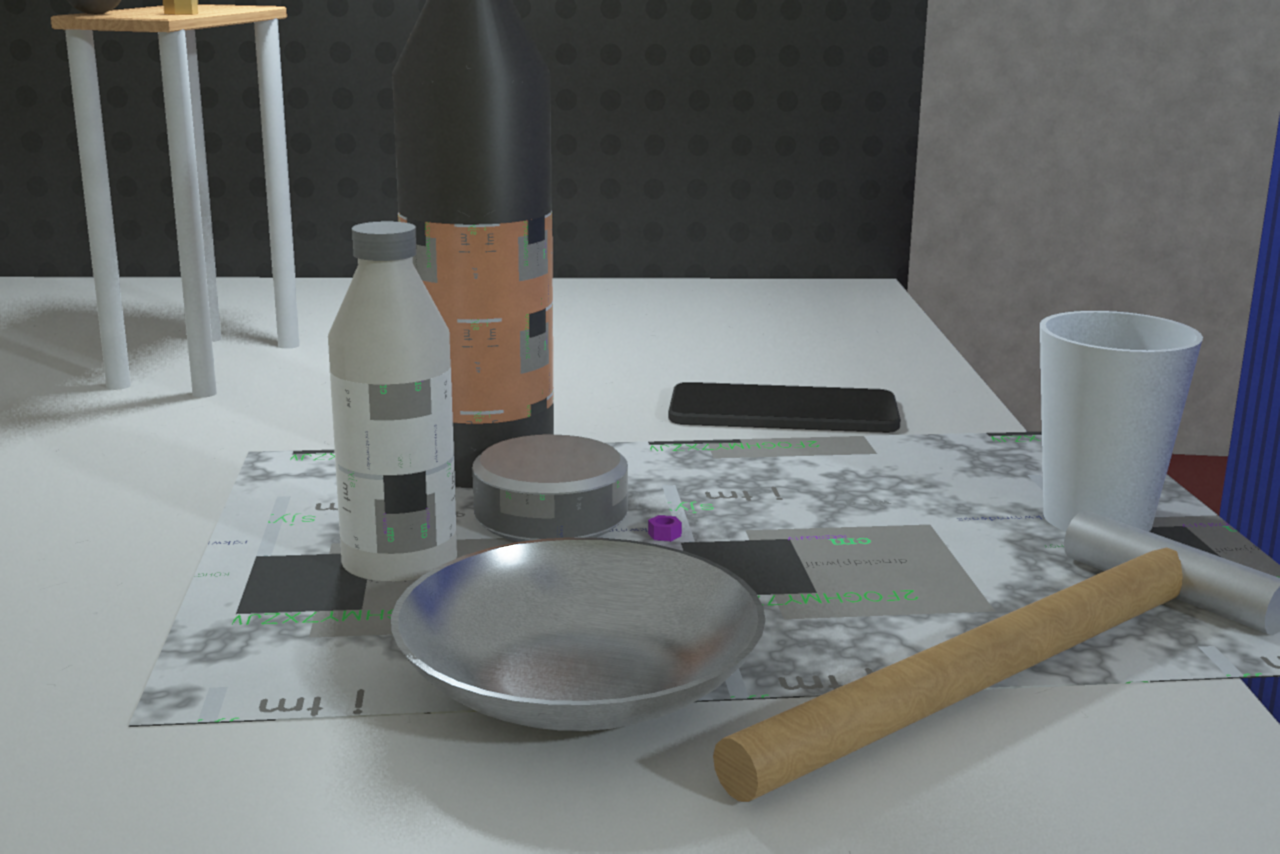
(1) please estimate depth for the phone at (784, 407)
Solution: 974 millimeters
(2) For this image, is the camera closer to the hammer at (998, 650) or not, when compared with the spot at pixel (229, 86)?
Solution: yep
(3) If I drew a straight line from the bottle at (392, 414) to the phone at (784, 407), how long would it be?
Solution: 349 millimeters
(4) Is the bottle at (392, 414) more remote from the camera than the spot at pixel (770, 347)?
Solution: nope
